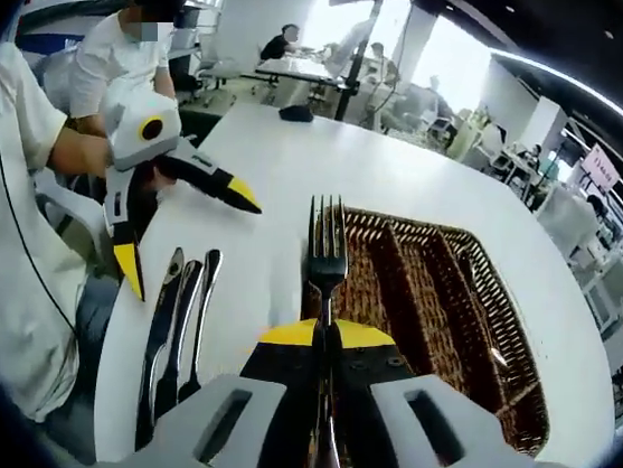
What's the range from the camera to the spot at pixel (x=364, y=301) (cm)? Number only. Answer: 23.6
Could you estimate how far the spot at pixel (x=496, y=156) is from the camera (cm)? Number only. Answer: 239.2
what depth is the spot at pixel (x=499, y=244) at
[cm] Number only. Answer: 41.0
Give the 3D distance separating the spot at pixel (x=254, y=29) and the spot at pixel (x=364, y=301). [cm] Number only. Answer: 438.4
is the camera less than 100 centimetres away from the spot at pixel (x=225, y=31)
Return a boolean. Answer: False
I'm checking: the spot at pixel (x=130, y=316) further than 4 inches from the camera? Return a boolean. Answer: True
